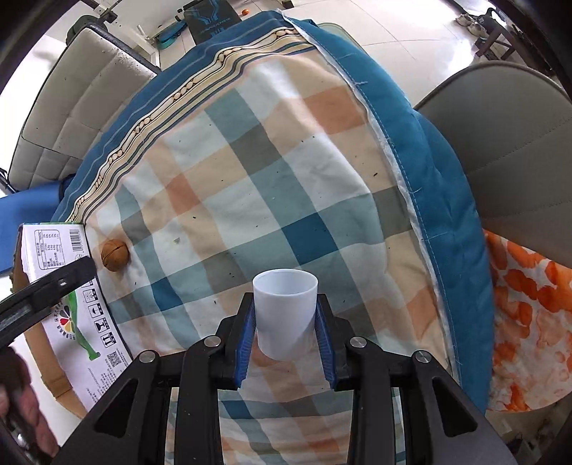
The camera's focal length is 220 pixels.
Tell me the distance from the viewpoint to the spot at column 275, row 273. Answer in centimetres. About 11.5 centimetres.
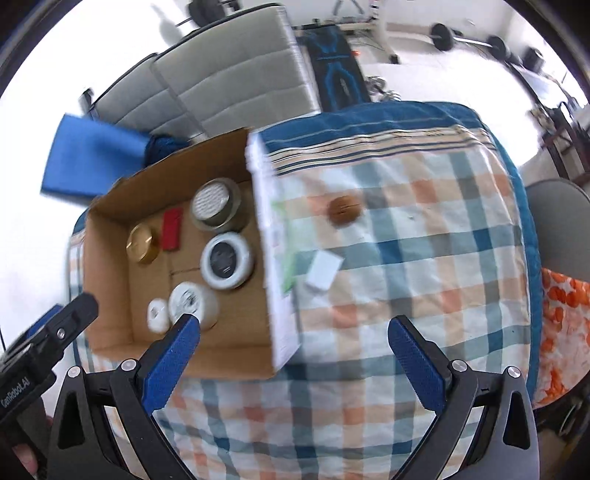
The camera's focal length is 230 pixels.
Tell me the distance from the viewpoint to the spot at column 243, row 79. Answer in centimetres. About 51.5 centimetres.
